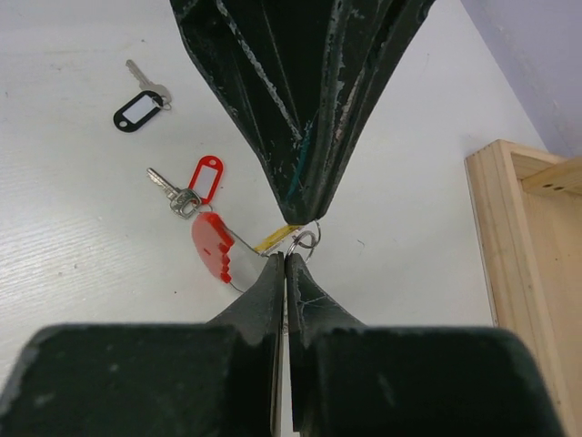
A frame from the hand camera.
Reading the photo as a north-up map, which of the black-tagged key at (146,104) or the red-tagged key at (209,170) would you reach first when walking in from its southern edge?
=> the red-tagged key
Is the black-tagged key at (146,104) lost if only the right half of the frame is kept?
=> yes
